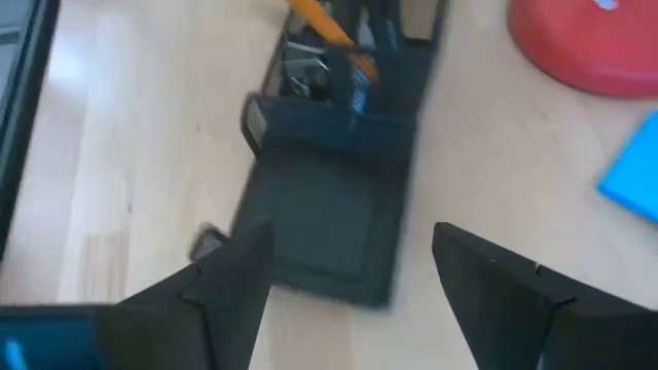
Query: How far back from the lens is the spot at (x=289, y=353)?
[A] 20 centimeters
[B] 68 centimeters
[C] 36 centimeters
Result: A
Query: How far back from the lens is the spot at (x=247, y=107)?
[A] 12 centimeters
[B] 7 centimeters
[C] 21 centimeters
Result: C
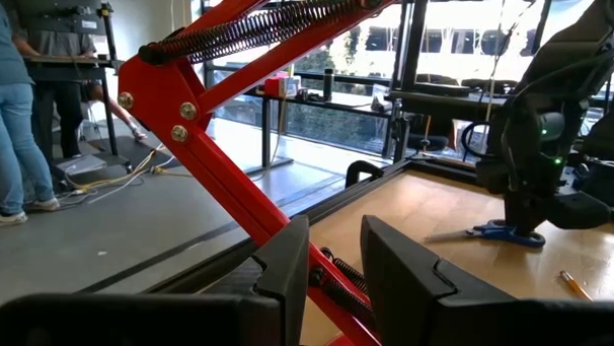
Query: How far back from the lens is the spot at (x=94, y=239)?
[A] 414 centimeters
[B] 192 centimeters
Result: B
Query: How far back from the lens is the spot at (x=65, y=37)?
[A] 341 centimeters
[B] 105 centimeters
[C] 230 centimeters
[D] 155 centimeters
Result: C
